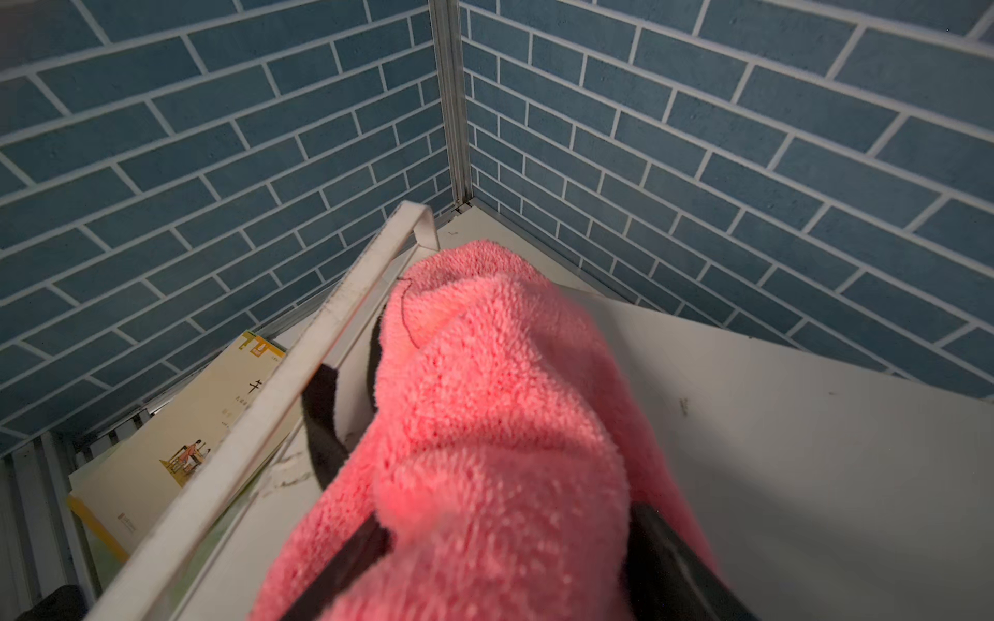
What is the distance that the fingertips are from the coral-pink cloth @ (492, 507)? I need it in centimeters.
The gap is 3.8 cm.
